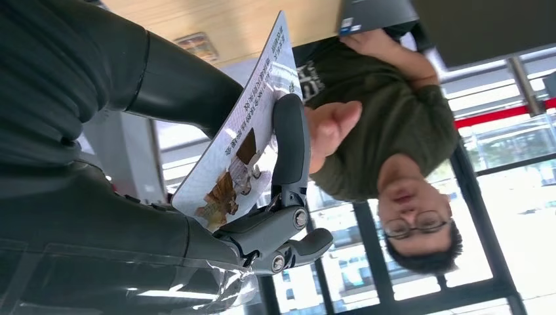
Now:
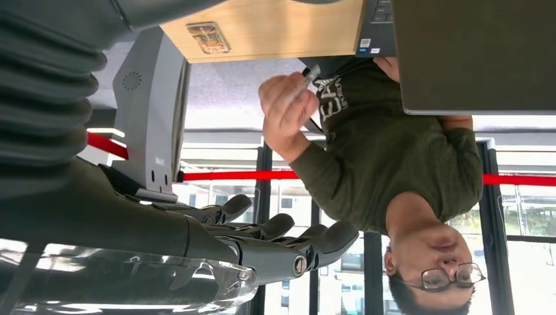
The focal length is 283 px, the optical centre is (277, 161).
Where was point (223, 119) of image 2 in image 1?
[190, 132]
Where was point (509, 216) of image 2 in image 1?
[471, 156]
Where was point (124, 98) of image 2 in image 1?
[96, 135]
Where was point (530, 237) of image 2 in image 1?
[491, 169]
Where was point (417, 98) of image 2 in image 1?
[453, 55]
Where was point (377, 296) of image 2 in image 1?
[379, 260]
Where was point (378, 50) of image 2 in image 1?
[359, 26]
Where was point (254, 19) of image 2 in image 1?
[242, 21]
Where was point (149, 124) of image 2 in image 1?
[130, 153]
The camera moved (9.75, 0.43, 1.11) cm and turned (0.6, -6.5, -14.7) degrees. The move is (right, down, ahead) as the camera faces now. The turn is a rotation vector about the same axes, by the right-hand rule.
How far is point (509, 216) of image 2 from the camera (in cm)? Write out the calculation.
Match in image 1: (471, 156)
Lens distortion: small
Without the rotation = (471, 156) rotated by (-0.6, 6.5, 14.7) degrees = (516, 217)
Shift in x = 516 - 509 = 7 px, too small to triangulate
Estimated depth ≈ 291.1 cm
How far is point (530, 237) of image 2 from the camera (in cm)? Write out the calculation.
Match in image 1: (491, 169)
Lens distortion: small
Without the rotation = (491, 169) rotated by (-0.6, 6.5, 14.7) degrees = (536, 237)
Shift in x = 536 - 530 = 6 px, too small to triangulate
Estimated depth ≈ 278.8 cm
